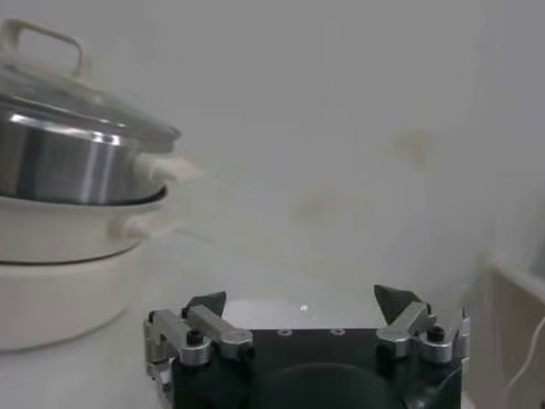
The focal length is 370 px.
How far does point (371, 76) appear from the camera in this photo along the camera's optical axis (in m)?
0.692

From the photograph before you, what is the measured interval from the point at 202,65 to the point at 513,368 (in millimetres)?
787

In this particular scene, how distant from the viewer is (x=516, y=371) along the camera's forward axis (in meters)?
0.600

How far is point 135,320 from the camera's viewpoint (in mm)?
431

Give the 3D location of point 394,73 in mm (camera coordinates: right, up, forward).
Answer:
(232, 248, 689)

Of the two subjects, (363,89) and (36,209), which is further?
(363,89)

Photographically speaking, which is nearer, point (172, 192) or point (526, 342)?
point (526, 342)

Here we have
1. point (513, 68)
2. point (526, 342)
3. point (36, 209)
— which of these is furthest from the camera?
point (513, 68)

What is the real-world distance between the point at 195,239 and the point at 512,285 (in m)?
0.614

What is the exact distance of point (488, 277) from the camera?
0.736 meters

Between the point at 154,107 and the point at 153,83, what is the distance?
0.044m

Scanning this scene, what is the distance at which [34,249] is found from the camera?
0.303 metres

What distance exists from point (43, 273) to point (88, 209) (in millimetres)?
67

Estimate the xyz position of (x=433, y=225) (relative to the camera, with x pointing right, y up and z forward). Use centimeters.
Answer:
(33.1, -4.2, 73.9)

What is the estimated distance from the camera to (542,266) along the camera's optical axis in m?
0.746

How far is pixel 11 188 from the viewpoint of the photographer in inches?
10.90

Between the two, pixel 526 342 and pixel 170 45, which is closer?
pixel 526 342

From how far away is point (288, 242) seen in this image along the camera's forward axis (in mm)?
757

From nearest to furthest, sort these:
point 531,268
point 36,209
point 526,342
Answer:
point 36,209
point 526,342
point 531,268

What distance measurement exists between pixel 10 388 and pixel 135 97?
556mm

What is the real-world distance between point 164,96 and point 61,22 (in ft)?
0.751

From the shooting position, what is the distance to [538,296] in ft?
1.937

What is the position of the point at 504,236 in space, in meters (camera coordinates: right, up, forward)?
(0.483, -0.066, 0.738)
